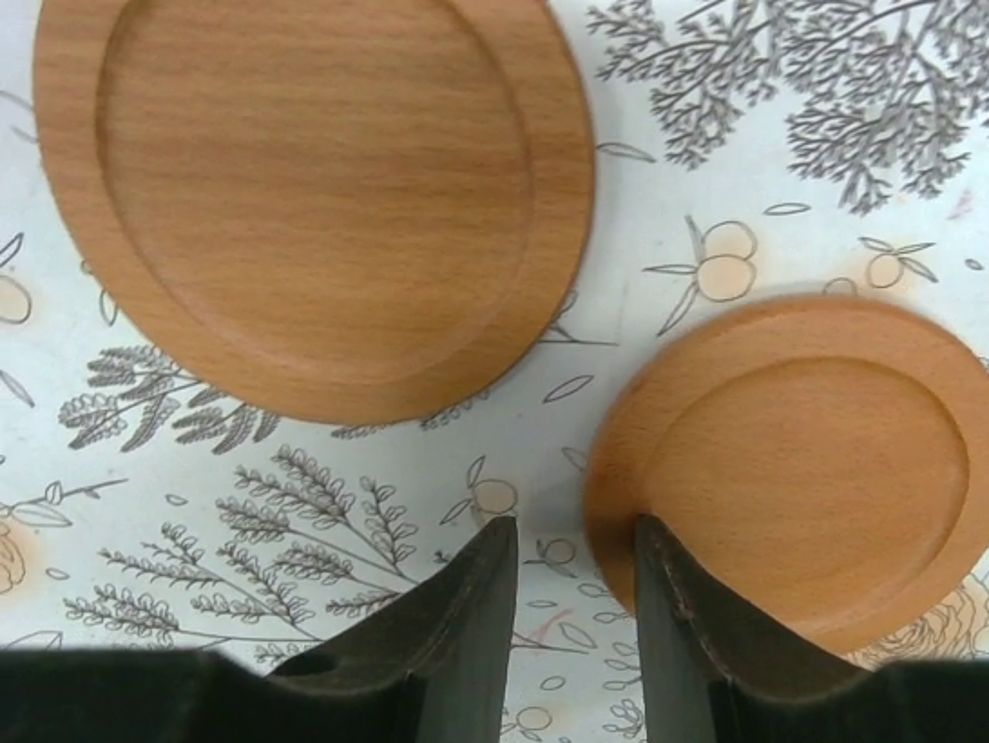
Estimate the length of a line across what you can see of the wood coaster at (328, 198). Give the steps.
True size ≈ 8.8 cm
Edges: (62, 212), (591, 212)
Size in pixels = 591 - 62 = 529 px
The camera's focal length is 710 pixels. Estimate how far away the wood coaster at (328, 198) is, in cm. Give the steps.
Distance from the camera = focal length × true size / size in pixels = 710 × 8.8 / 529 = 11.8 cm
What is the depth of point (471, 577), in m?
0.106
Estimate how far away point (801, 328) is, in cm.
13.2
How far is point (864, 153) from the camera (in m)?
0.123
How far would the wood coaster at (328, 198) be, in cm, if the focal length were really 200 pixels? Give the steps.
Distance from the camera = focal length × true size / size in pixels = 200 × 8.8 / 529 = 3.3 cm
